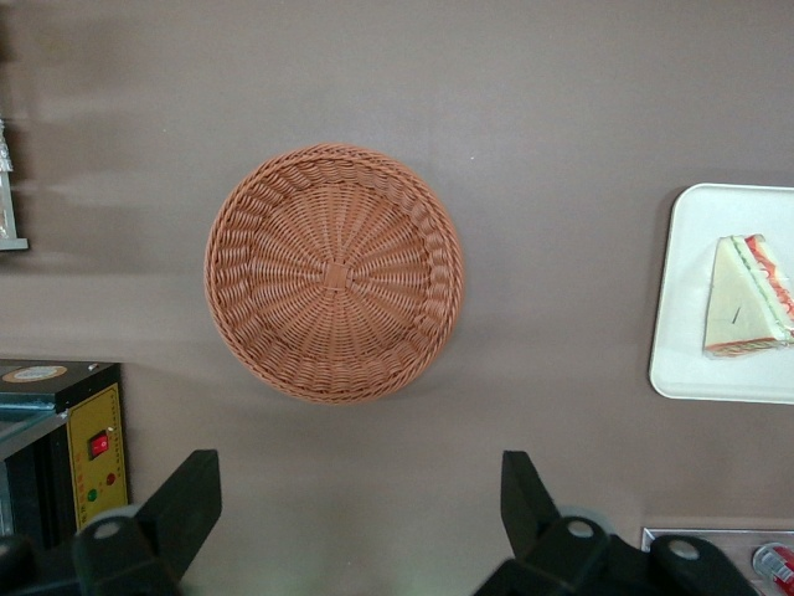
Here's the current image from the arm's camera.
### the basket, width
around 290 millimetres

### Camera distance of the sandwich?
around 557 millimetres

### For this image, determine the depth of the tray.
around 604 millimetres

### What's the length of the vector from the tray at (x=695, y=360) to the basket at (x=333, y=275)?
around 467 millimetres

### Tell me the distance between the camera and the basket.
around 585 millimetres

